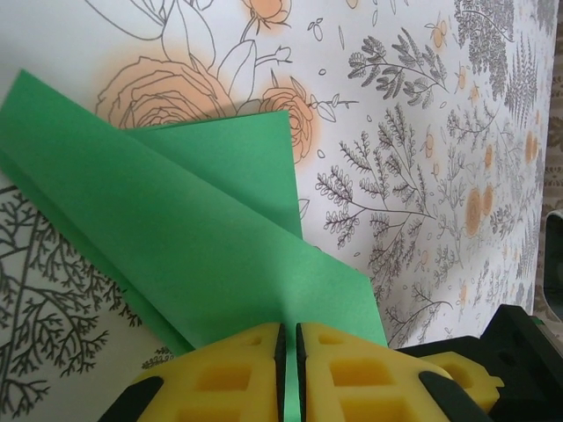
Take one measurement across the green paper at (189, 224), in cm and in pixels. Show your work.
Actual size ≈ 2.9 cm
Endpoints: (138, 290), (218, 189)
Apparent size = √((218 − 138)² + (290 − 189)²) = 129 px
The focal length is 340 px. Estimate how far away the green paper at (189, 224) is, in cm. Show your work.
Distance from the camera = focal length × actual size ÷ apparent size = 340 × 2.9 ÷ 129 = 7.6 cm
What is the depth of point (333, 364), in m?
0.07
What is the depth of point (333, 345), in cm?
7.5
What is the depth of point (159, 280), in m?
0.08
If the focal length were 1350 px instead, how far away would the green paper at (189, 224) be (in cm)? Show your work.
Distance from the camera = focal length × actual size ÷ apparent size = 1350 × 2.9 ÷ 129 = 30.3 cm
